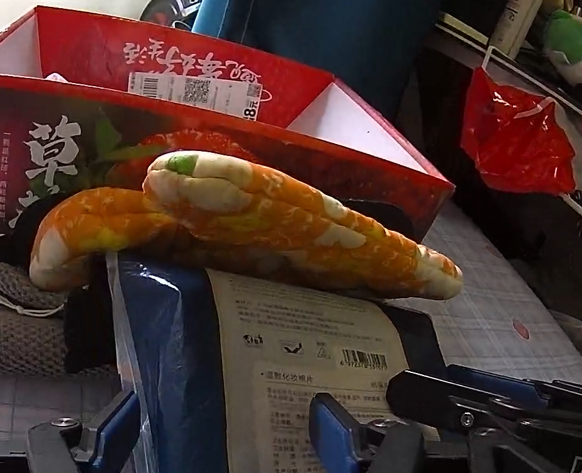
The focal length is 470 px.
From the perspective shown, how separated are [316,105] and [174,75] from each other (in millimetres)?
144

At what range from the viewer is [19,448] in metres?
0.082

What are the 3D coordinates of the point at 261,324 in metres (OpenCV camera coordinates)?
(-0.011, 0.034, 0.179)

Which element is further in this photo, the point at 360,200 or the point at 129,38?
the point at 129,38

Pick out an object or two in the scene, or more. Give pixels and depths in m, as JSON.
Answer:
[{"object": "red plastic bag", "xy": [514, 143], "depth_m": 0.496}, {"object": "folded orange-and-cream quilted cloth", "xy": [250, 224], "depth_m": 0.170}, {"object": "beige printed label", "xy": [282, 369], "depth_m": 0.167}, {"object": "grey knitted roll", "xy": [17, 331], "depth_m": 0.197}]

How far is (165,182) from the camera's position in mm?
152

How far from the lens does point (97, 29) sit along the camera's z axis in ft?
1.225

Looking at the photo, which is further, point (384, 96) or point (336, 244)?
point (384, 96)

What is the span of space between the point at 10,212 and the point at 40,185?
26mm

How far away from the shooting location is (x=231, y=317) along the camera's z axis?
17.5 cm

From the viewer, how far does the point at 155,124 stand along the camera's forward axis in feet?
0.730

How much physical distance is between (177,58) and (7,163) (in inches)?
9.65

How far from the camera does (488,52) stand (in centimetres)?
56.1

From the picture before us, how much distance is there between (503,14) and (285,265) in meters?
0.612

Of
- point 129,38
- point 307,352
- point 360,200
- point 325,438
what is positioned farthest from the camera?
point 129,38

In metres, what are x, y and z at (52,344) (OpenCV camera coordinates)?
(-0.115, 0.051, 0.202)

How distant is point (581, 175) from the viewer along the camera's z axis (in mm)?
507

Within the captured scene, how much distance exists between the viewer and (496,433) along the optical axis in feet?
0.308
